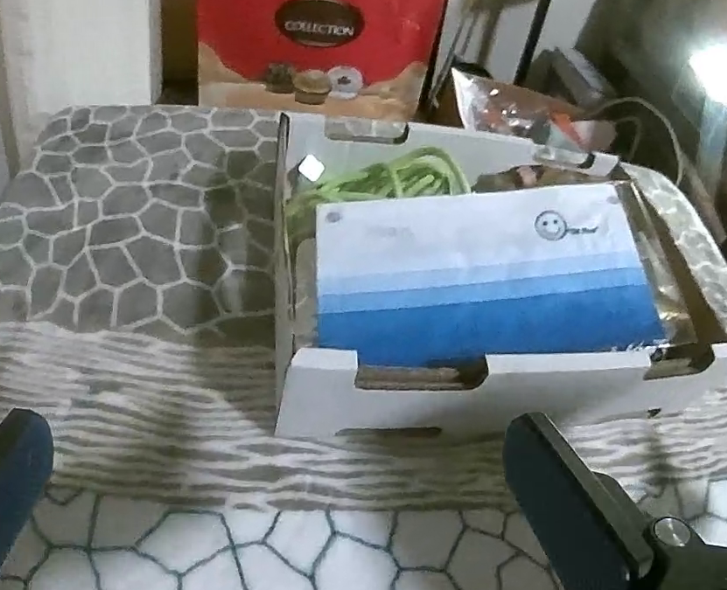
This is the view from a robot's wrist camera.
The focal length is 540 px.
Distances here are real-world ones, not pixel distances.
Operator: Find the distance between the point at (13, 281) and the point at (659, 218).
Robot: 0.399 m
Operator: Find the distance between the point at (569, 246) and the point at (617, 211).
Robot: 0.041 m
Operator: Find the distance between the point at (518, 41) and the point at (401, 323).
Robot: 1.104 m
